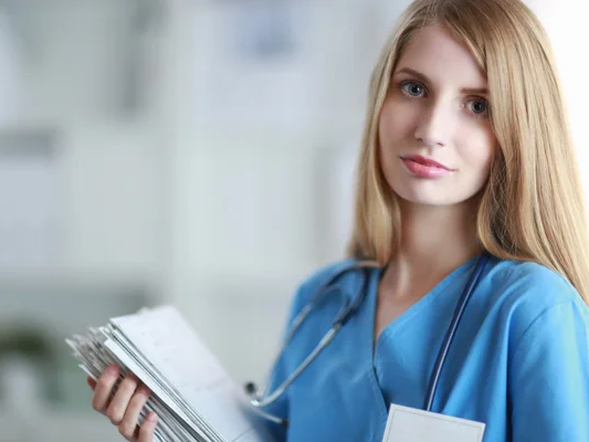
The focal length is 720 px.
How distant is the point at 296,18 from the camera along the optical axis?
6.69 feet

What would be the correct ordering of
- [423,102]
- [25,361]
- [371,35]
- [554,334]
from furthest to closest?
[25,361] → [371,35] → [423,102] → [554,334]

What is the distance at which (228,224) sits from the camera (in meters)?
2.15

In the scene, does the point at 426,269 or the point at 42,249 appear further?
the point at 42,249

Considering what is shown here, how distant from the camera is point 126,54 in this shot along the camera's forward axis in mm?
2300

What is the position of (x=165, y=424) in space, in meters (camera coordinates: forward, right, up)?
(1.01, -0.18, -0.29)

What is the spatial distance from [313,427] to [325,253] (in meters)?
1.03

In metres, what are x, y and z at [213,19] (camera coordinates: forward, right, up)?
(2.11, -0.24, 0.59)

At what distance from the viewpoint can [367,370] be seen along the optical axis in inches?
39.8

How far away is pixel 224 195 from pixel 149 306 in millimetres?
441

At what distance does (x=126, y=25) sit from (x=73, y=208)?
0.61 metres

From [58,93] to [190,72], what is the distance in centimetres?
54

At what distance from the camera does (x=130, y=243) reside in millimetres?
2199

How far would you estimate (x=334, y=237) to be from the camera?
6.72 feet

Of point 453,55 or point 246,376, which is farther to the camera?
point 246,376

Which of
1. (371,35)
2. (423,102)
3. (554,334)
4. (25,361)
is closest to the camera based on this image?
(554,334)

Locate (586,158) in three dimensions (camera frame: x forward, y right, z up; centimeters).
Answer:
(113, 46, 10)

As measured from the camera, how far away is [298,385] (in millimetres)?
1143

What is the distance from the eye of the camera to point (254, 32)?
6.84 ft

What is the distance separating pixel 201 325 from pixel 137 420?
1155 mm

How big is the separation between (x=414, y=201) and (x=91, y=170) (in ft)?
4.74

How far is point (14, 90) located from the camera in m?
2.35

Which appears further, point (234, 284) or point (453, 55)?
point (234, 284)
